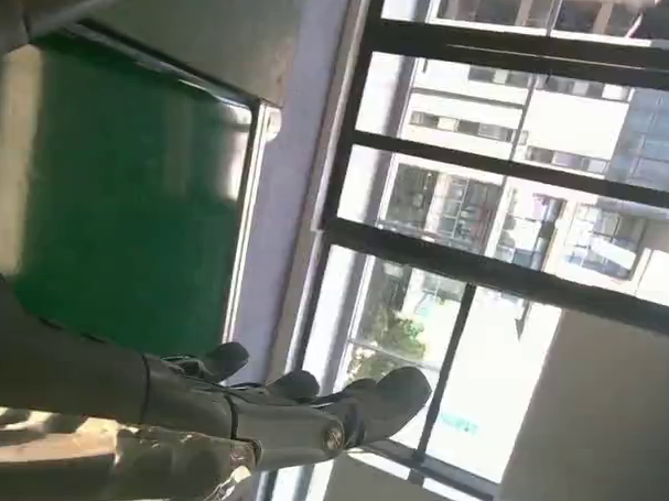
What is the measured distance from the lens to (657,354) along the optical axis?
88.54 inches

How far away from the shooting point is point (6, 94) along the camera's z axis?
408 millimetres

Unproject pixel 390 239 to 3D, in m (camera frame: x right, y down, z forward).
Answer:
(0.326, -0.064, 2.855)

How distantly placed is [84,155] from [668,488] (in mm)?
2764

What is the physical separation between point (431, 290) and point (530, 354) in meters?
0.627

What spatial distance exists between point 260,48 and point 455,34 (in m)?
2.217

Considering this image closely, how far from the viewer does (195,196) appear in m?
0.710

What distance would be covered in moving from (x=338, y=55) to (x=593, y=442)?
2.370m

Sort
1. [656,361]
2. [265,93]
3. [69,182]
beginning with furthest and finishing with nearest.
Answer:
[656,361], [265,93], [69,182]

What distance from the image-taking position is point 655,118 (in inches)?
89.78

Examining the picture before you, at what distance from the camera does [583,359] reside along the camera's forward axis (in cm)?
236.9

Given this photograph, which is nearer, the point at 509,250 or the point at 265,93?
the point at 265,93

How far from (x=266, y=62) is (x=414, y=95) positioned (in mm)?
2207

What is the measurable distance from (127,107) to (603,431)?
101.16 inches

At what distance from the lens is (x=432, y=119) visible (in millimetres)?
2718

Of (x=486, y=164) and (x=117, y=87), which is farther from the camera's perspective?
(x=486, y=164)

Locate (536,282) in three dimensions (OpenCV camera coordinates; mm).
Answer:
(1050, 169, 2564)

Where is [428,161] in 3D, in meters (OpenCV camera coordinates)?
(0.523, -0.503, 2.743)

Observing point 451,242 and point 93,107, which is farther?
point 451,242

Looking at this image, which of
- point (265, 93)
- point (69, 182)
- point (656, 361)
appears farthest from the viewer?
point (656, 361)

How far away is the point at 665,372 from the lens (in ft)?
7.340

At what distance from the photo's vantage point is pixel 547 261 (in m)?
2.564

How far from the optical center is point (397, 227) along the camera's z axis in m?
2.856
